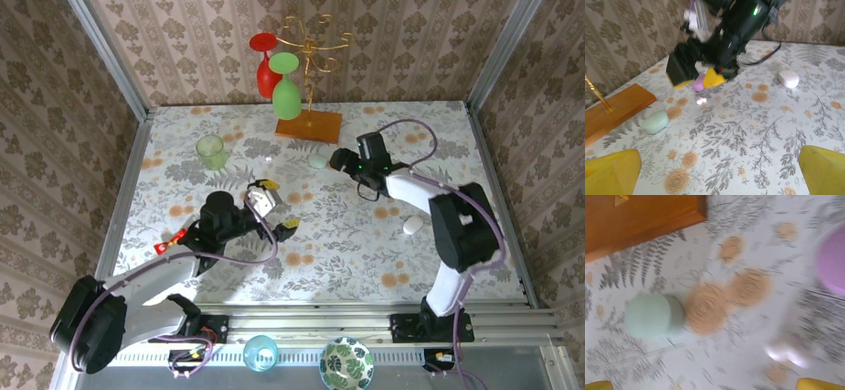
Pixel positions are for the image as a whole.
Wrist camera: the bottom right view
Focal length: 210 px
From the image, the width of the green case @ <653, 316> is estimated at 3.7 centimetres.
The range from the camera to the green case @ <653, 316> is 18.3 centimetres.
